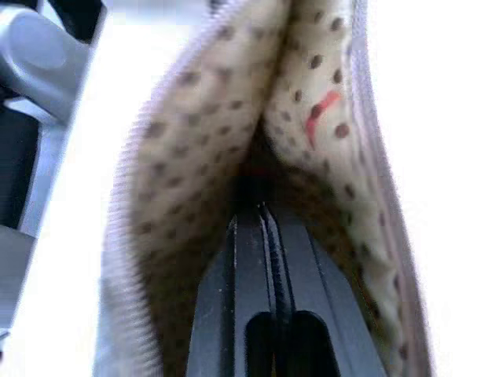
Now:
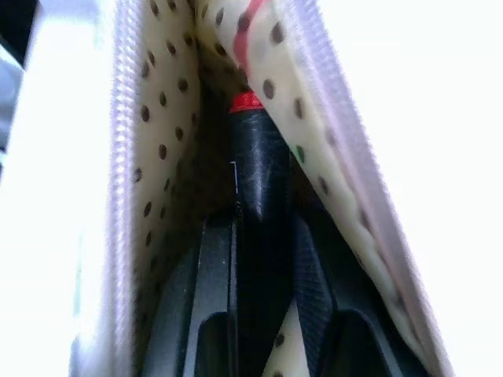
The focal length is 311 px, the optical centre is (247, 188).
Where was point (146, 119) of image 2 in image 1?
moved
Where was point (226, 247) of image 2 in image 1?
on the gripper
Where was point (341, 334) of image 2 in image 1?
on the gripper
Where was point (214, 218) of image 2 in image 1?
on the gripper
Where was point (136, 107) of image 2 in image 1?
moved
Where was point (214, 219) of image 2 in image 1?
on the gripper
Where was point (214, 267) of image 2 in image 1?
on the gripper
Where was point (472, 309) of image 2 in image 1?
out of view
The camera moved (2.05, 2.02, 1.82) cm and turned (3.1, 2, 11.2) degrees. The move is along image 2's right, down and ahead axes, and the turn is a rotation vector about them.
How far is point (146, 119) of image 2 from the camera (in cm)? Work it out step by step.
Same point in image 1: it moved, so can't triangulate
Depth ~ 5.9 cm
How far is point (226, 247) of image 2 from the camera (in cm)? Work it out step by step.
Same point in image 1: it moves with the camera, so can't triangulate
Depth ~ 6.6 cm
